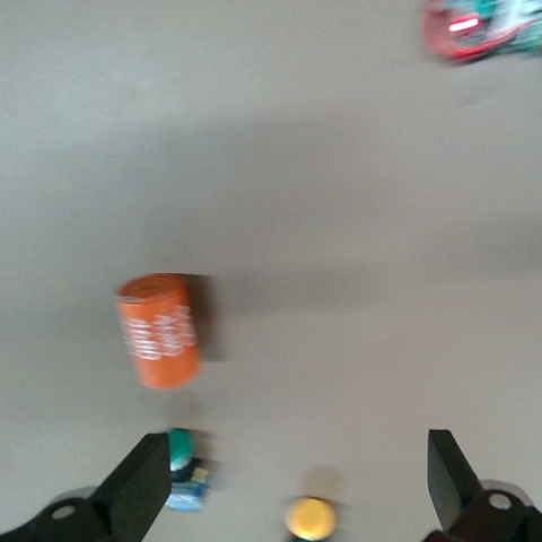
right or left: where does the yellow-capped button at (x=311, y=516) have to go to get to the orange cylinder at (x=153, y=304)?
left

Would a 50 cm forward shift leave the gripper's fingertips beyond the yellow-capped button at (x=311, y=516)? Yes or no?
yes

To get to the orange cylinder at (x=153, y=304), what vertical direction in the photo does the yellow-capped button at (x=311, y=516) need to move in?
up

